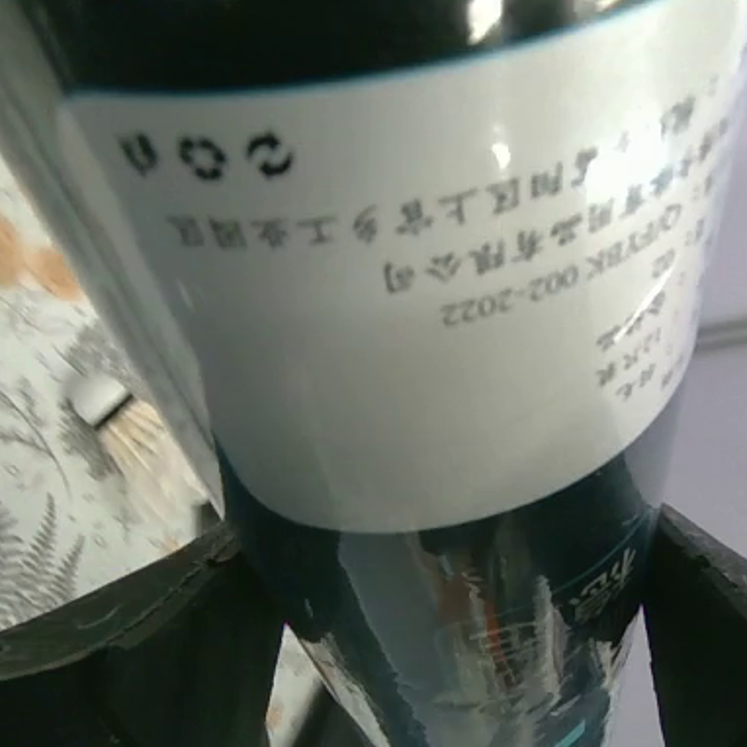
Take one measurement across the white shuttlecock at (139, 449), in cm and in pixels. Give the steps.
Real size ≈ 9.8 cm
Endpoints: (92, 375), (182, 517)
Size in the image = √((182 − 92)² + (517 − 375)²) = 168 px
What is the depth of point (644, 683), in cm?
89.2
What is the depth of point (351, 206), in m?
0.060
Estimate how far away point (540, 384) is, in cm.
7.7
